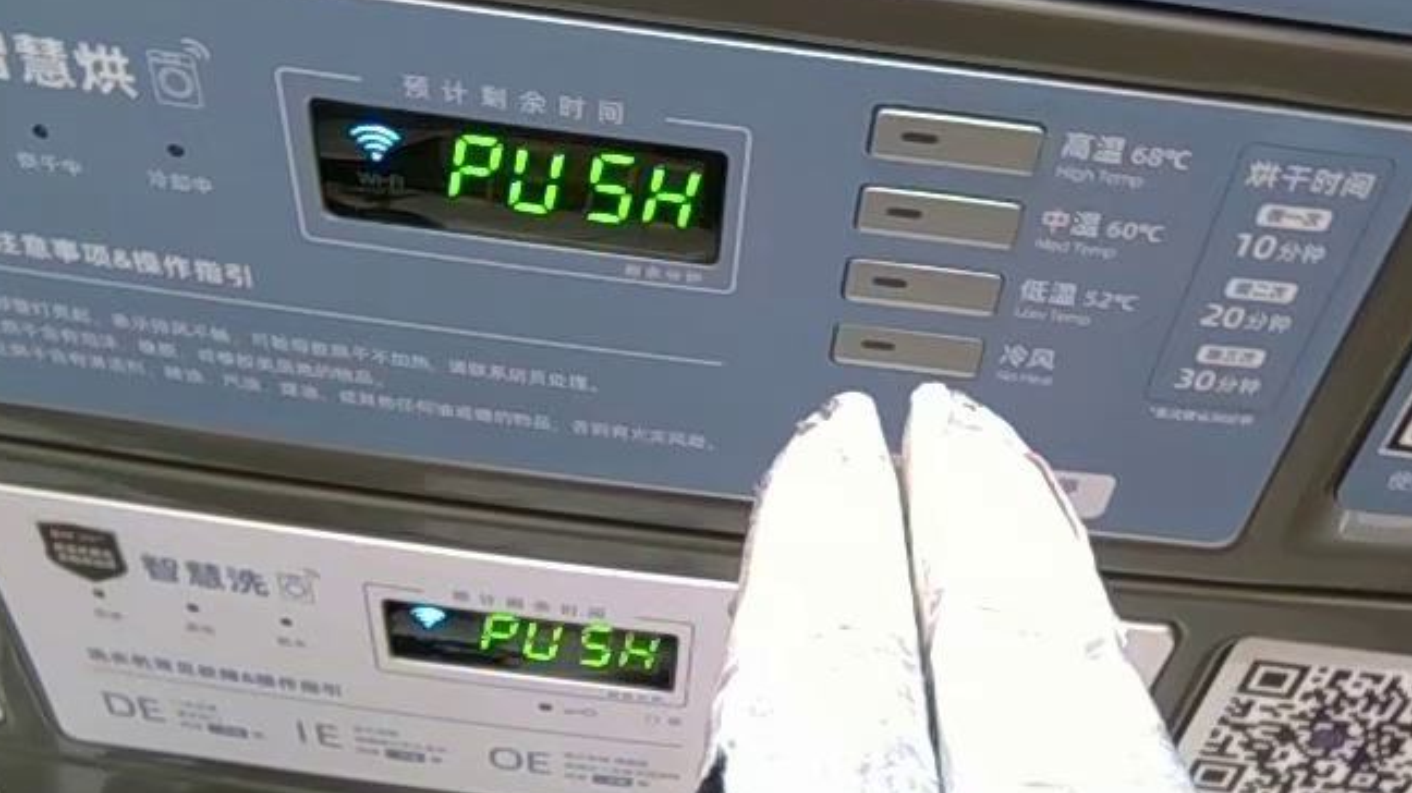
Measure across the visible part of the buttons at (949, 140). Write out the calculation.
True size ~ 2.7 cm
Edges: (871, 131), (1040, 152)
Apparent size = sqrt((1040 - 871)**2 + (152 - 131)**2) = 170 px
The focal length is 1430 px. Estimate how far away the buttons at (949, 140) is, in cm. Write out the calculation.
Depth = focal length * true size / apparent size = 1430 * 2.7 / 170 = 22.7 cm
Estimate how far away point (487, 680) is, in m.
0.350
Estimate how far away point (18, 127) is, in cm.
23.7
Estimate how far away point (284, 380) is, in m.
0.277
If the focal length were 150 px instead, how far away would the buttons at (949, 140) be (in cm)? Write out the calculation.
Depth = focal length * true size / apparent size = 150 * 2.7 / 170 = 2.4 cm
